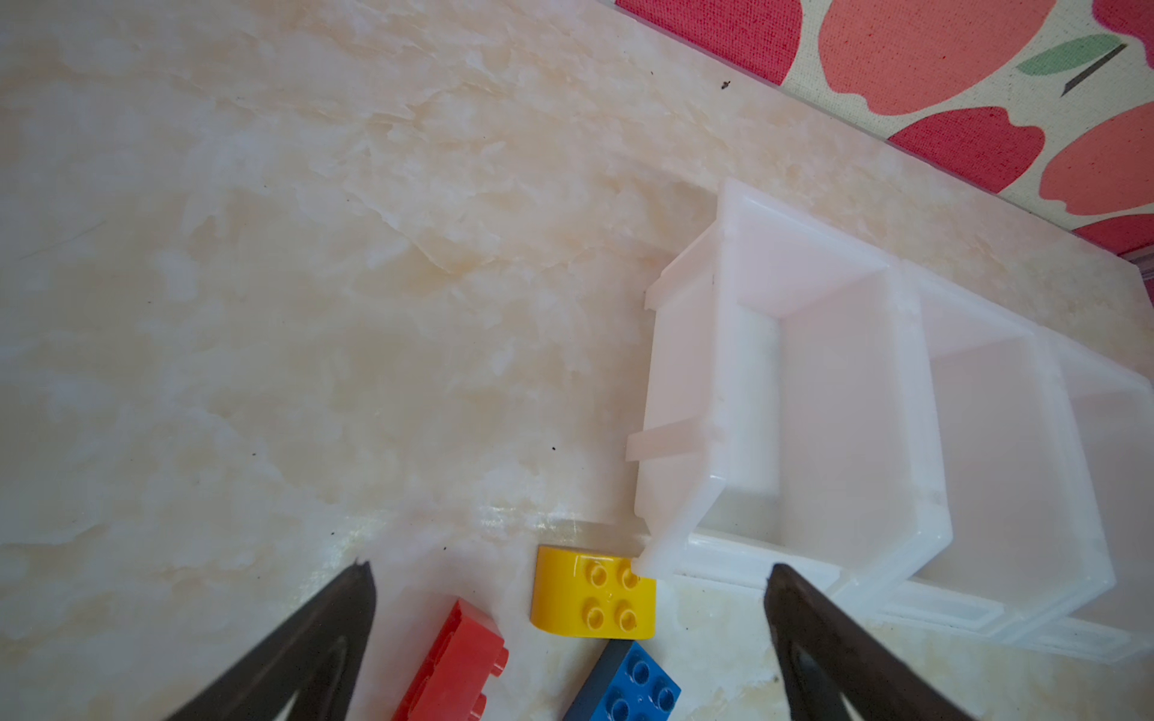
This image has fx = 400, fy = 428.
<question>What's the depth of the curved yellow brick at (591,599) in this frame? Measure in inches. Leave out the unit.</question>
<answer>7.3</answer>
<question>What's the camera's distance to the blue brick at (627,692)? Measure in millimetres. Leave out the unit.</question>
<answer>180</answer>
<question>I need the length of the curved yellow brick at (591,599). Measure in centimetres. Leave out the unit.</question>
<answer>5.9</answer>
